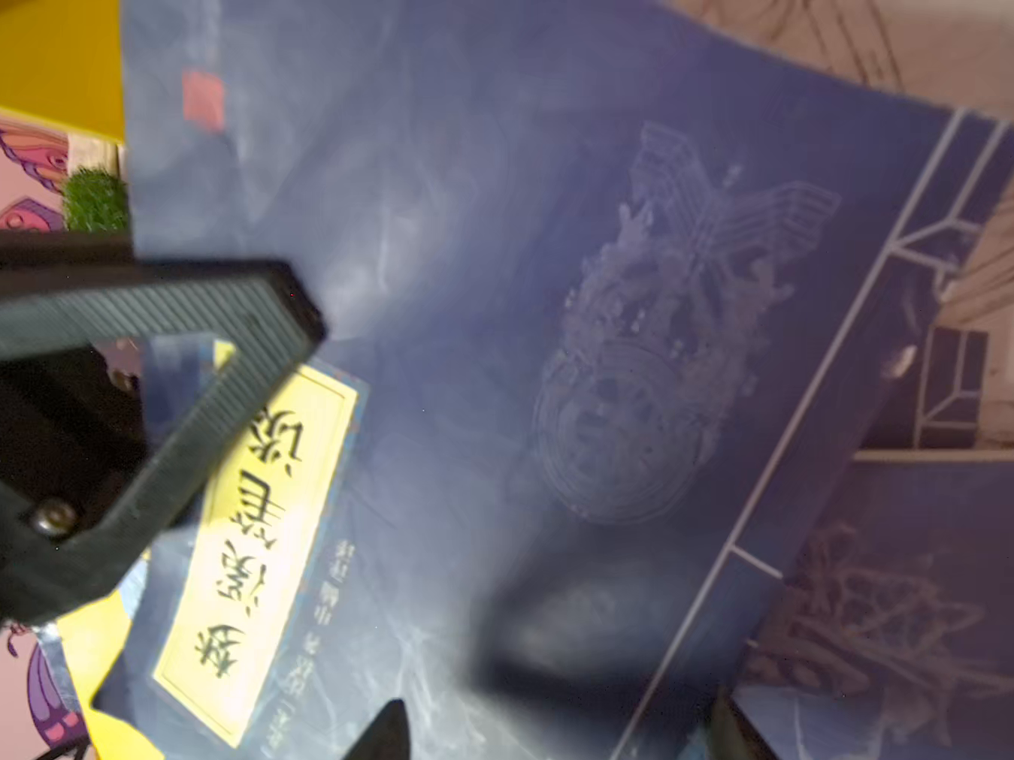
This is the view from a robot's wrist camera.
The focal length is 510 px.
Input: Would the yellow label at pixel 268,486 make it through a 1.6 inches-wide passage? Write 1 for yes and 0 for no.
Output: 1
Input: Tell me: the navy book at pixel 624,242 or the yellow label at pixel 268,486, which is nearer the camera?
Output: the navy book
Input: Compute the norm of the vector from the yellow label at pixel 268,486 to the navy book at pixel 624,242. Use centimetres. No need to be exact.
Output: about 9 centimetres
